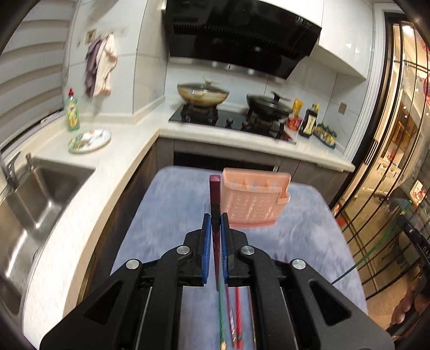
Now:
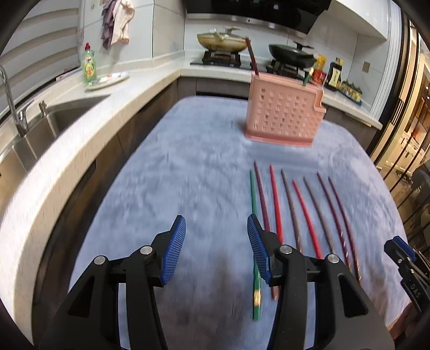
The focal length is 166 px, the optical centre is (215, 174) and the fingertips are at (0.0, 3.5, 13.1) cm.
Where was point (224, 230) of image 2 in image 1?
[198, 309]
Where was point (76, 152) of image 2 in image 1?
[81, 250]
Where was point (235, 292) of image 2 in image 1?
[208, 344]
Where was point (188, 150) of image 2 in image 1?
[169, 241]
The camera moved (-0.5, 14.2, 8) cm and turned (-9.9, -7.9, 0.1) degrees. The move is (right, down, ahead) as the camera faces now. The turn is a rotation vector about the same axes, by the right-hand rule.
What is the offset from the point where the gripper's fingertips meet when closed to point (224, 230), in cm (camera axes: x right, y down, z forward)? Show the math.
Same point in image 1: (198, 309)
Lens distortion: too large to triangulate
Depth: about 21.2 cm
Right of the camera: about 1.2 cm
Down from the camera: about 7.5 cm
Offset = (right, down, depth) - fingertips = (1.2, 7.5, 21.2) - (0.0, 3.5, 13.1) = (1.2, 4.0, 8.1) cm
Between the fingers? no
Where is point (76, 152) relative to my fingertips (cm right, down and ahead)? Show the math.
Same point in image 1: (81, 250)
Lens distortion: too large to triangulate
Depth: about 19.7 cm
Right of the camera: about -22.7 cm
Down from the camera: about -3.6 cm
Offset = (right, down, depth) - fingertips = (-22.7, -3.6, 19.7) - (0.0, 3.5, 13.1) = (-22.7, -7.1, 6.6) cm
Between the fingers? no
